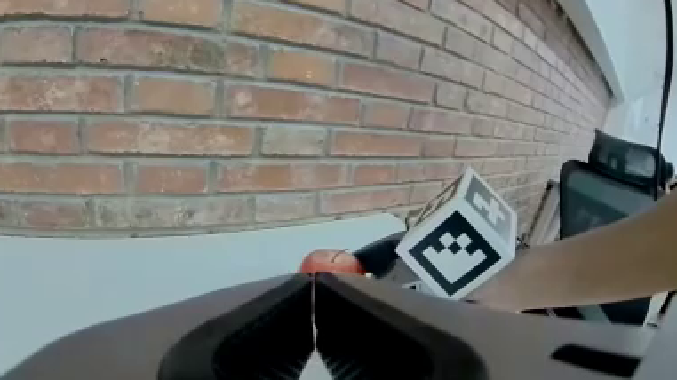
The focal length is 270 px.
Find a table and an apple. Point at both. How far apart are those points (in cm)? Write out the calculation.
Table: at (87, 269), depth ≈ 27.9 cm
Apple: at (331, 261), depth ≈ 28.0 cm
Offset in the image plane ≈ 32.2 cm
Depth offset = 28.0 - 27.9 = 0.1 cm
Total distance = sqrt(offset in the image plane^2 + depth offset^2) = sqrt(32.2^2 + 0.1^2) = 32.2 cm
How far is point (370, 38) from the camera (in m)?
0.433
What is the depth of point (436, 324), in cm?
6.7
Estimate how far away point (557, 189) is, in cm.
113.8
